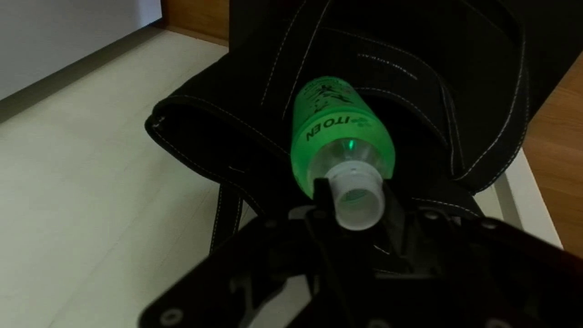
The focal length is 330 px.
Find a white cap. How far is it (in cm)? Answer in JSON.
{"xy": [355, 178], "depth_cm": 16.6}
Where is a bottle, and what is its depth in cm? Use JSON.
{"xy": [343, 148], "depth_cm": 18.8}
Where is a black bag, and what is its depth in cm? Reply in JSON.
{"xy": [426, 53], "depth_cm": 53.0}
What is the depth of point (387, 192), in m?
0.159
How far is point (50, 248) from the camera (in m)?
0.525
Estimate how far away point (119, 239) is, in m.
0.553
